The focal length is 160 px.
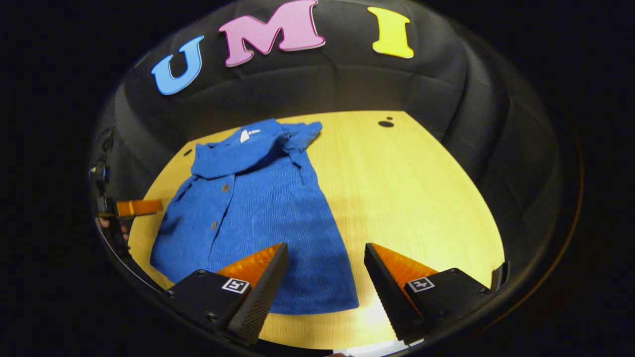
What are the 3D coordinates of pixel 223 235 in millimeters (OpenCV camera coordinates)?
(-174, 109, 237)

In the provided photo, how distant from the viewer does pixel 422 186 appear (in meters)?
0.277

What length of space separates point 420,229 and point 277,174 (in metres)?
0.308

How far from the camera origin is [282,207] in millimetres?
273

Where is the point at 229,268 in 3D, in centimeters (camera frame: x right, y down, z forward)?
(-6.6, 7.3, 8.8)

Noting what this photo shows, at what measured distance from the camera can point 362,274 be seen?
181 millimetres

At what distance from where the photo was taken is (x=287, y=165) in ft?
1.181

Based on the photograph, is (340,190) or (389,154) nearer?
(340,190)

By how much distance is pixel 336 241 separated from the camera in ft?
0.724

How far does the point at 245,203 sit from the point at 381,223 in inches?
9.99

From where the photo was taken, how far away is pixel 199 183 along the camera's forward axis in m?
0.344

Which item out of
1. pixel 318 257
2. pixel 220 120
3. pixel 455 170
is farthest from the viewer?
pixel 220 120

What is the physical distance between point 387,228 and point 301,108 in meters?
0.565

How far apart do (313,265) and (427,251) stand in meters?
0.179

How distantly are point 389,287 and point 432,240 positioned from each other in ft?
0.627

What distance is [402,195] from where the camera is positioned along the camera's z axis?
270 millimetres

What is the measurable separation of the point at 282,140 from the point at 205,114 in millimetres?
533

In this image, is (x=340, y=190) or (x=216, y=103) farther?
(x=216, y=103)

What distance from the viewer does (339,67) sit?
1.330 feet

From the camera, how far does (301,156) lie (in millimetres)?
366

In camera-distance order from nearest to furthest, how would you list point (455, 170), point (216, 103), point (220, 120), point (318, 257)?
point (318, 257)
point (455, 170)
point (216, 103)
point (220, 120)

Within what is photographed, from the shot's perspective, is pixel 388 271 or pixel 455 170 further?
pixel 455 170

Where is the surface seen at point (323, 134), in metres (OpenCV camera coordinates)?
(0.013, -0.164, 0.460)
